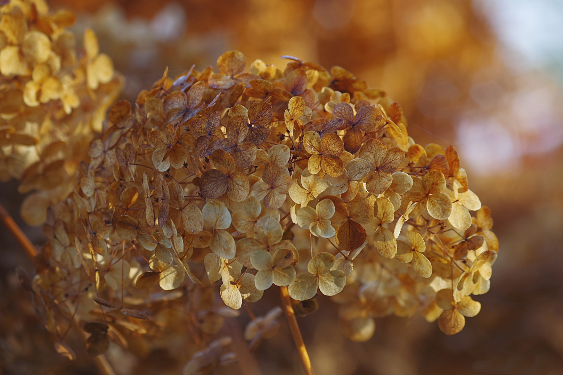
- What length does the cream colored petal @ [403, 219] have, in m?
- 0.015 m.
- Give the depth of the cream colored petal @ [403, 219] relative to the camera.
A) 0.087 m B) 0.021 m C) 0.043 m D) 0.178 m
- D
